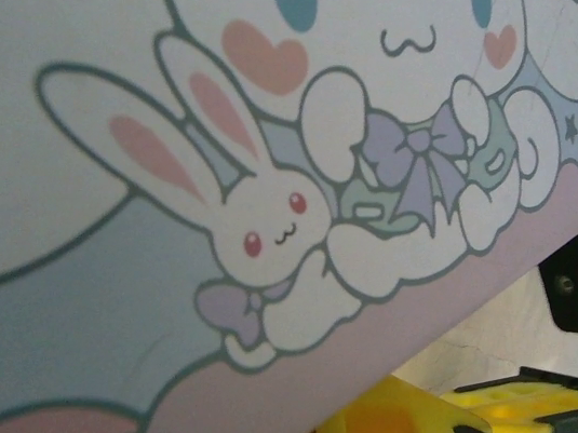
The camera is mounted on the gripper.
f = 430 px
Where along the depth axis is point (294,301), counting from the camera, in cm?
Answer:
5.3
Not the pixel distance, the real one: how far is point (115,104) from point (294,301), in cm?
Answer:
3.0
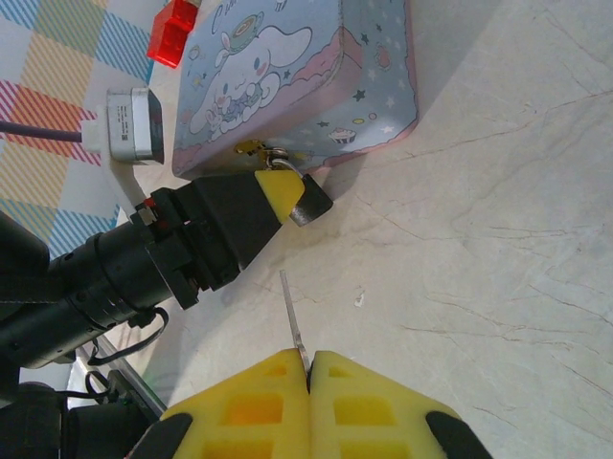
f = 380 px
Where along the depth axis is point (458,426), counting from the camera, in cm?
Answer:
6.0
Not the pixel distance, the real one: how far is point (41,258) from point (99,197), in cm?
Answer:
51.2
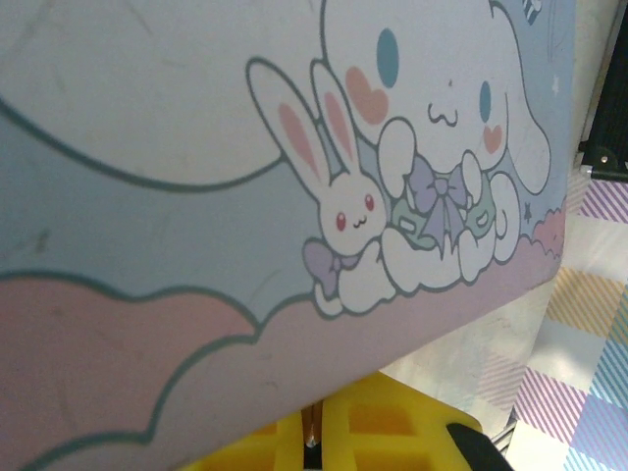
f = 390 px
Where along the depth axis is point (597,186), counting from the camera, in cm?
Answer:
61.2
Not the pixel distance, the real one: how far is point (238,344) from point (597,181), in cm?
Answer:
74.0
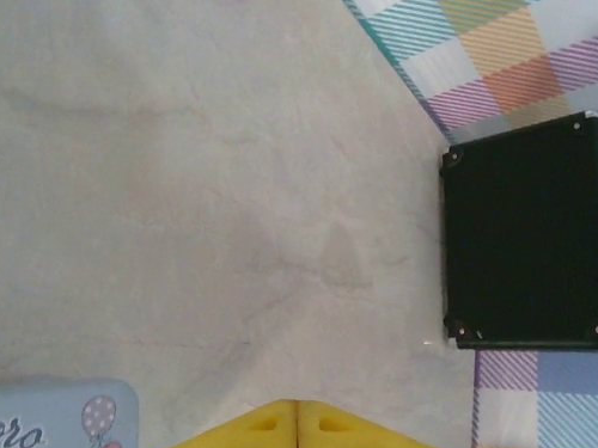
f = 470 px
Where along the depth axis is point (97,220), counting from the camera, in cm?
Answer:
29.4
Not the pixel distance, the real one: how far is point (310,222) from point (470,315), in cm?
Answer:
30.4
